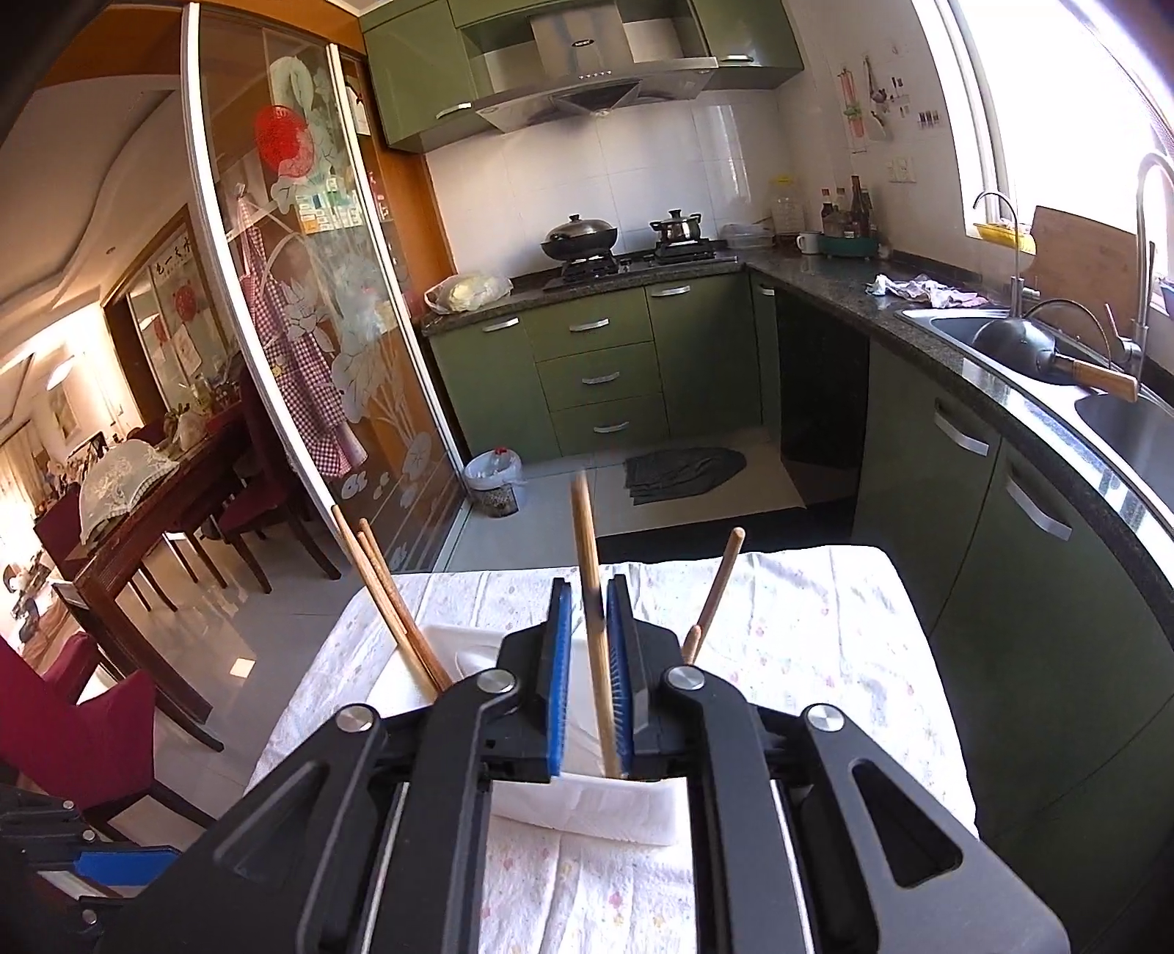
The sink at pixel (954,320) is fixed in place; which horizontal direction should the wooden chopstick at pixel (589,573) be shifted to reach it?

Right

The location of the bin at pixel (496,481): how do I move the sink at pixel (954,320) there, using the camera's left/right, up/down and forward/back?

43 inches to the left, 12 inches down, 46 inches forward

In the image, does the wooden chopstick at pixel (589,573) appear up or down from the sink at pixel (954,320)?

Down

Does moving the bin at pixel (496,481) to where the wooden chopstick at pixel (589,573) is mean moving it farther from the camera or closer to the camera?

Closer

